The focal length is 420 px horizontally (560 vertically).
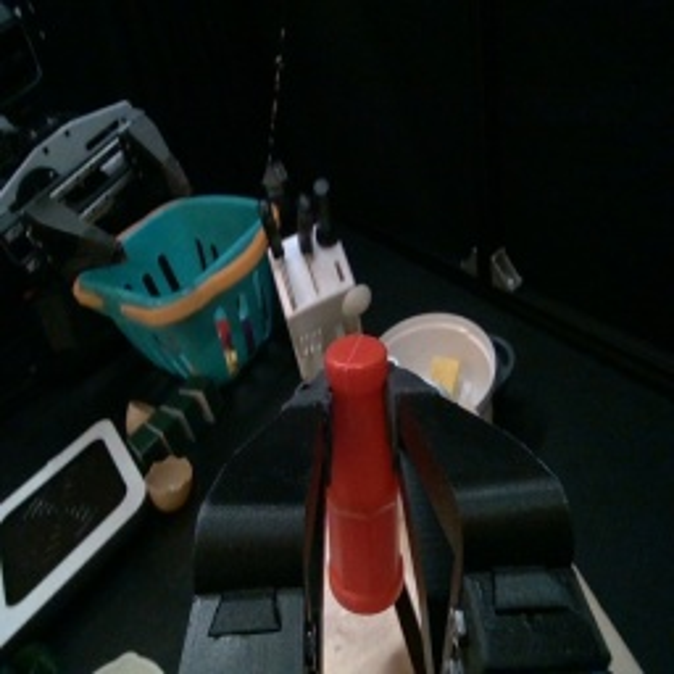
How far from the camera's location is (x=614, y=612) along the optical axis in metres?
0.25

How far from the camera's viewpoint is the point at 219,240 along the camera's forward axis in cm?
60.0

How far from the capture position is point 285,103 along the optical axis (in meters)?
0.75

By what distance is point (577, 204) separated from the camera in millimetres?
358

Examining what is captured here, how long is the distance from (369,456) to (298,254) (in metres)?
0.28

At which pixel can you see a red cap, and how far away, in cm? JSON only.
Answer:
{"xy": [359, 472], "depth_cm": 12.7}

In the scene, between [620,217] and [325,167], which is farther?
[325,167]

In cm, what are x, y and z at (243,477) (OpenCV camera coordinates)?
(-1.9, 2.1, 8.1)

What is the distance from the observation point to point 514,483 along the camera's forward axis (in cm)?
7.5

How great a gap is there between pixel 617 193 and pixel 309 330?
0.27 m

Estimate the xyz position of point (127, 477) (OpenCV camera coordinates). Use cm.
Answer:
(-21.2, 10.7, 41.2)

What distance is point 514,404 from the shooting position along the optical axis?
369mm

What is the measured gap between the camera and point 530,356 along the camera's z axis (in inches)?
15.71

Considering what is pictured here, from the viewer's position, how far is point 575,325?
0.39 metres

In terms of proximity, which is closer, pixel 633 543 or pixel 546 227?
pixel 633 543

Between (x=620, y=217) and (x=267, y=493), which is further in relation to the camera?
(x=620, y=217)

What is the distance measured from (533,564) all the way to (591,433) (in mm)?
308

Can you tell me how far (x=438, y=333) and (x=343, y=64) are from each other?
0.35 m
